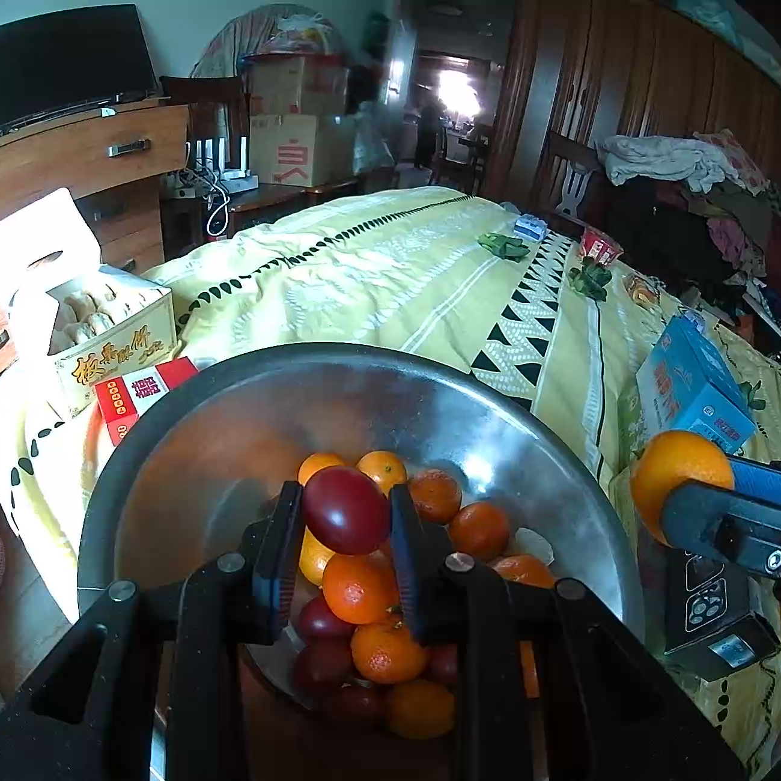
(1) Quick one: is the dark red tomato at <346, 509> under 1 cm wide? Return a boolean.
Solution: false
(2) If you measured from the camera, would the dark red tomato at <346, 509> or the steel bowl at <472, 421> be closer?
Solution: the dark red tomato
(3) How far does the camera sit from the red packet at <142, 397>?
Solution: 23.6 cm
